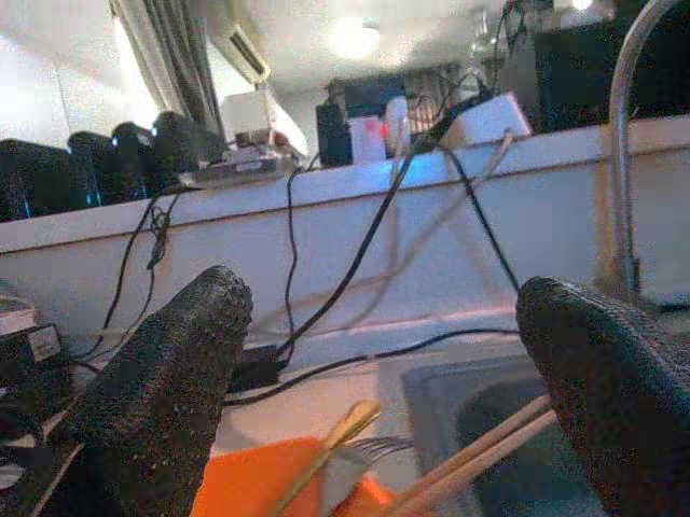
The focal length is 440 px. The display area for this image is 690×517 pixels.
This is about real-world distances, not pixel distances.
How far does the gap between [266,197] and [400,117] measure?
187mm

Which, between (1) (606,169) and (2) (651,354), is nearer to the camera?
(2) (651,354)

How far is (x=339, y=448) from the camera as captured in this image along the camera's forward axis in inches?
9.62

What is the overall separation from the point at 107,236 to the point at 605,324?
604 mm

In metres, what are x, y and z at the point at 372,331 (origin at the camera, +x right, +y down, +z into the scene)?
(0.032, 0.092, 0.552)

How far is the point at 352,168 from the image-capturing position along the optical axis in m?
0.516

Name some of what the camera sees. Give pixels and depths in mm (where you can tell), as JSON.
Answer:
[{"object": "orange dish", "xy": [260, 486], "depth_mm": 245}, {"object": "fork", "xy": [367, 446]}]

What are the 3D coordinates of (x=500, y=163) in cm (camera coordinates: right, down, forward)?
(17.8, -11.0, 50.2)

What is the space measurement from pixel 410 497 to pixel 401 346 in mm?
358

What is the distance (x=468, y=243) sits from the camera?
1.719 ft

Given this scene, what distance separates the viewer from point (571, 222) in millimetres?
510

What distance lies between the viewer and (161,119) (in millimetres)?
577

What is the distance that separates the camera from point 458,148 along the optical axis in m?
0.505

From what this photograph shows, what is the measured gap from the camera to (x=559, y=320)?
0.274 ft

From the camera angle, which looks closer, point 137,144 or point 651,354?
point 651,354

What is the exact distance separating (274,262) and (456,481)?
0.387 meters

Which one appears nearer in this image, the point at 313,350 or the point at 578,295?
the point at 578,295

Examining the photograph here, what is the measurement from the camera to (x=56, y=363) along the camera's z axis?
0.540 m
